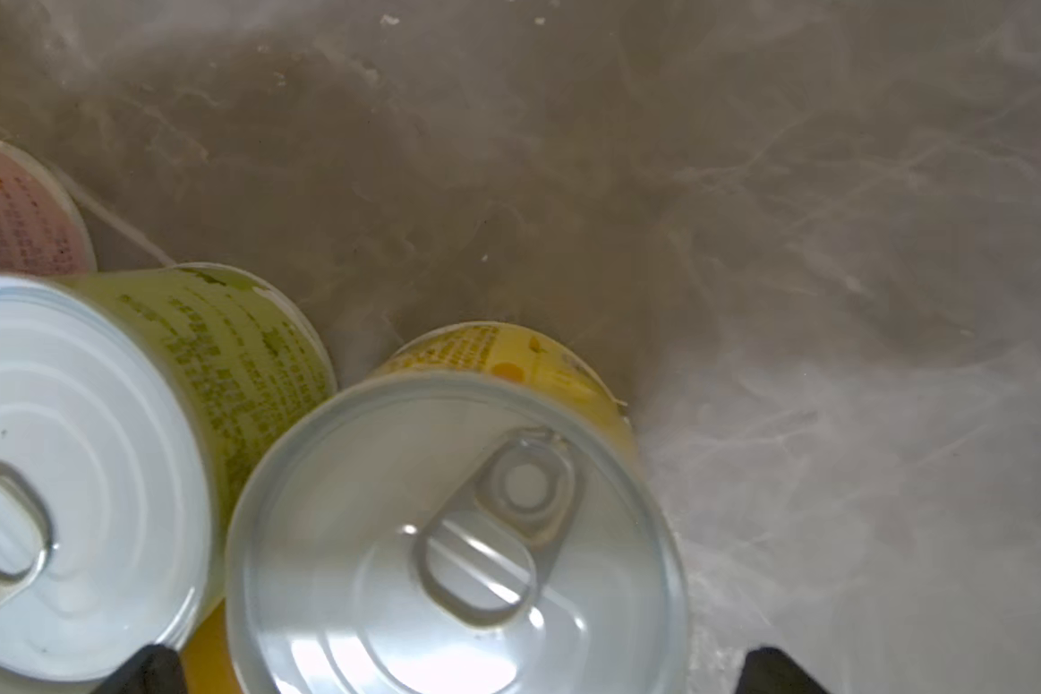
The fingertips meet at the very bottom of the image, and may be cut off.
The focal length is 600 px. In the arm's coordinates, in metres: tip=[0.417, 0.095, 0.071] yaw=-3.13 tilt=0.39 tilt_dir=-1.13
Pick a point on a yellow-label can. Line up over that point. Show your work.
Yellow-label can: pixel (456, 603)
Spot straight below the gripper: (457, 653)
Gap right in the picture ≈ -0.001 m
Gap up in the picture ≈ 0.008 m
Picture right, in the arm's axes = (cos(yaw), sin(yaw)) = (cos(-3.13), sin(-3.13)) = (-1.000, -0.012)
Picture up, in the arm's axes = (-sin(yaw), cos(yaw)) = (0.012, -1.000)
Move = gap right × picture right + gap up × picture up = -0.001 × (-1.000, -0.012) + 0.008 × (0.012, -1.000) = (0.001, -0.008) m
Target = tip + move = (0.417, 0.095) + (0.001, -0.008) = (0.418, 0.087) m
Distance to move = √(0.001² + (-0.008)²) = 0.008 m
Lined up before moving (within 0.02 m)? 0.008 < 0.02, so yes
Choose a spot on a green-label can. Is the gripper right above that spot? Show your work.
Green-label can: pixel (17, 464)
Spot straight below the gripper: (457, 653)
Gap right in the picture ≈ -0.082 m
Gap up in the picture ≈ 0.026 m
Picture right, in the arm's axes = (cos(yaw), sin(yaw)) = (cos(-3.13), sin(-3.13)) = (-1.000, -0.012)
Picture up, in the arm's axes = (-sin(yaw), cos(yaw)) = (0.012, -1.000)
Move = gap right × picture right + gap up × picture up = -0.082 × (-1.000, -0.012) + 0.026 × (0.012, -1.000) = (0.082, -0.025) m
Target = tip + move = (0.417, 0.095) + (0.082, -0.025) = (0.499, 0.070) m
Distance to move = √(0.082² + (-0.025)²) = 0.086 m
Lined up (within 0.02 m)? 0.086 ≥ 0.02, so no
